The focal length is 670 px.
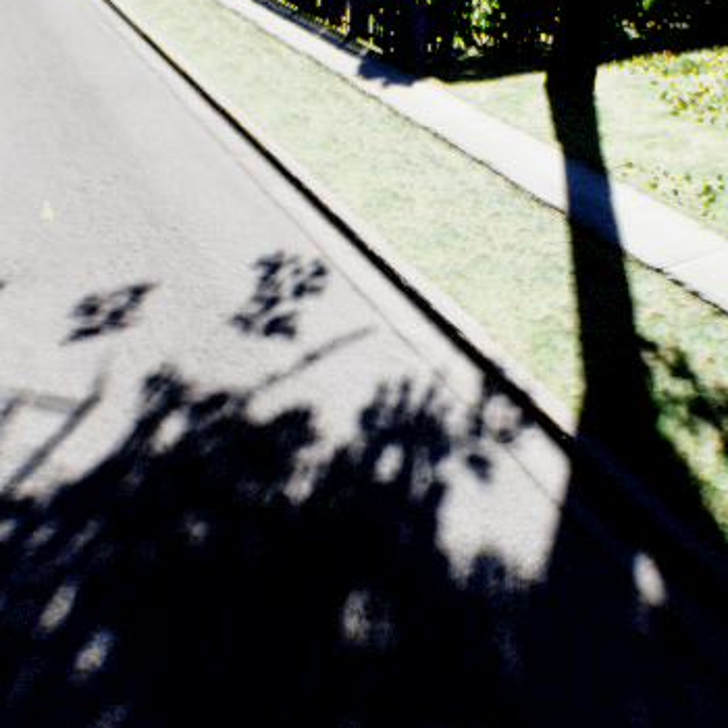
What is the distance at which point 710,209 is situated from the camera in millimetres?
6863

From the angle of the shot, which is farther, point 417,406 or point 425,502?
point 417,406

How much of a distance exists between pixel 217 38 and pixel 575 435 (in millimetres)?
10743

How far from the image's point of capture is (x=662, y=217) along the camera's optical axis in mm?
6595

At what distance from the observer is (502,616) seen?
3.48 m

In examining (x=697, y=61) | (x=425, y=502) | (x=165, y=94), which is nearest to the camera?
(x=425, y=502)

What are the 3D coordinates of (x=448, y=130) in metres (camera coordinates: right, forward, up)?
(1.13, 8.47, 3.13)

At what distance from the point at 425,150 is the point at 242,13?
8178 millimetres

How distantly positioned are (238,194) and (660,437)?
4.94m

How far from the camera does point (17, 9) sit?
13596 mm

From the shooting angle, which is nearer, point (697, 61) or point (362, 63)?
point (362, 63)

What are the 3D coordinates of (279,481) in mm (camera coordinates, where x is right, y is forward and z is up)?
(-477, 4156, -670)

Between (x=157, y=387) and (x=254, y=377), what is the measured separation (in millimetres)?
648

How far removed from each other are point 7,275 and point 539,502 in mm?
4698

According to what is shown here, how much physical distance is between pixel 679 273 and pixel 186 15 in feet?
38.5

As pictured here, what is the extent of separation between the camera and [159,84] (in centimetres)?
1002

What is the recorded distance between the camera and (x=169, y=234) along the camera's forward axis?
21.2ft

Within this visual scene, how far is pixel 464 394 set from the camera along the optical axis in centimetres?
472

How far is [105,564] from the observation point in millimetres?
3758

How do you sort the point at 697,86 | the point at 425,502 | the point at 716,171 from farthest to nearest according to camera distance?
the point at 697,86 → the point at 716,171 → the point at 425,502

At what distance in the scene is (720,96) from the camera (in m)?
10.2

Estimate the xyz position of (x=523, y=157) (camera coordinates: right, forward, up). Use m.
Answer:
(1.97, 7.79, 2.56)

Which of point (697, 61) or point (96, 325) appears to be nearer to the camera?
point (96, 325)
